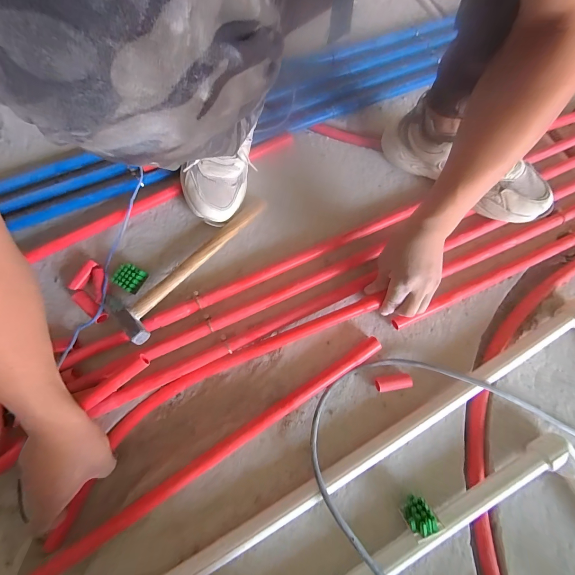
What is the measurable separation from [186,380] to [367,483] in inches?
11.76

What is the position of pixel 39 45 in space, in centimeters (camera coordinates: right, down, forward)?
(-8.4, -8.2, 9.1)

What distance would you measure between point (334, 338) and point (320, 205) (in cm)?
24.3

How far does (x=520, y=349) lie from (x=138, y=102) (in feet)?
1.825

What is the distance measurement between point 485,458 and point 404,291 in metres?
0.278

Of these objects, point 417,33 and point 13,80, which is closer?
point 13,80

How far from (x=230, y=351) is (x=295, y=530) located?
0.842 ft

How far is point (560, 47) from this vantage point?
0.779 feet

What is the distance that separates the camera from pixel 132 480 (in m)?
0.402

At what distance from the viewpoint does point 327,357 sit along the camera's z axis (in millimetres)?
439

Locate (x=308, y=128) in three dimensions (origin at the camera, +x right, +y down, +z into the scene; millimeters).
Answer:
(41, -322, 551)

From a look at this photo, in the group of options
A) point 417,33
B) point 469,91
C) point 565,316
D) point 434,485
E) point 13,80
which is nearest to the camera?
point 13,80

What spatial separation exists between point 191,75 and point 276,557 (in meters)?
0.522

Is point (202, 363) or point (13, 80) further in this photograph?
point (202, 363)

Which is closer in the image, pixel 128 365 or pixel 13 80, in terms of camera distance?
pixel 13 80

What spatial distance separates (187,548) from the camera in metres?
0.364

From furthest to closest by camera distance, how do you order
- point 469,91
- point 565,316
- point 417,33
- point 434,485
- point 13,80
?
1. point 417,33
2. point 565,316
3. point 434,485
4. point 469,91
5. point 13,80

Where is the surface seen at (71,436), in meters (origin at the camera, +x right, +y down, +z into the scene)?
(-0.248, 0.171, 0.316)

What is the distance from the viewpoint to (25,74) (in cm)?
9.8

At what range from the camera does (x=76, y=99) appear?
0.347 feet

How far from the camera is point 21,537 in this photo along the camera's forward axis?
364mm

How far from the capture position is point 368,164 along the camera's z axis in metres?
0.535

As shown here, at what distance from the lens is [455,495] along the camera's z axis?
393 mm
